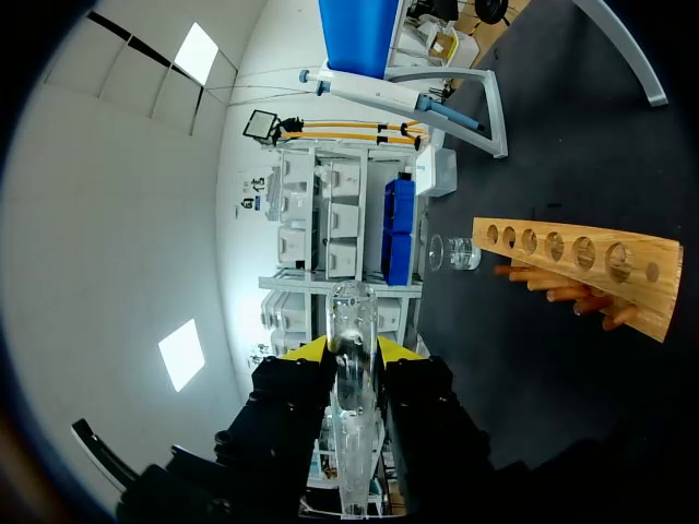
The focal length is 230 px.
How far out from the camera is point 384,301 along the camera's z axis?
2.048 metres

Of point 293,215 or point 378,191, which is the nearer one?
point 293,215

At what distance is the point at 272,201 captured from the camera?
90.97 inches

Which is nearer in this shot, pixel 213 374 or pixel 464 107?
pixel 464 107

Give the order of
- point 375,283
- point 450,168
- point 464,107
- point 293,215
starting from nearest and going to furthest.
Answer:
point 464,107 → point 450,168 → point 293,215 → point 375,283

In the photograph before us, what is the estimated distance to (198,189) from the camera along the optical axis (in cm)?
196.9

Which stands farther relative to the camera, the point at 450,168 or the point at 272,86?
the point at 272,86

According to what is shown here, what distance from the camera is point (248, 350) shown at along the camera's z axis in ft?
8.725

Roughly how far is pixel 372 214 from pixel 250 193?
136.5 centimetres

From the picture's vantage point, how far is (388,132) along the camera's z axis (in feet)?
6.072

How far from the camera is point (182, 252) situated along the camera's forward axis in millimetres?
1832

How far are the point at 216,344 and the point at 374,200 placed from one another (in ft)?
8.491

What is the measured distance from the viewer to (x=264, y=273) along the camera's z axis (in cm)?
246.2

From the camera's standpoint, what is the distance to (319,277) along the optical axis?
1.984 metres

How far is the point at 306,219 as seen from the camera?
1810mm

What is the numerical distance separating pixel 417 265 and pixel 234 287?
83.49 inches

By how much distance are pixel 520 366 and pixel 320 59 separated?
315.4cm

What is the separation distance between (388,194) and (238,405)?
368.9 cm

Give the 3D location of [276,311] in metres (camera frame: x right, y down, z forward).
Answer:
(-0.691, 0.506, 1.944)

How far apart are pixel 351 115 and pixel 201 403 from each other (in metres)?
3.714

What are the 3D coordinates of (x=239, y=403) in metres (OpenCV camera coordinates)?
(-1.803, 2.342, 2.750)

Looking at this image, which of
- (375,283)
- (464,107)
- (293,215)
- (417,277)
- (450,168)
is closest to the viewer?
(464,107)

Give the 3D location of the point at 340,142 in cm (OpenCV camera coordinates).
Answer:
(-10.7, -88.2, 165.0)
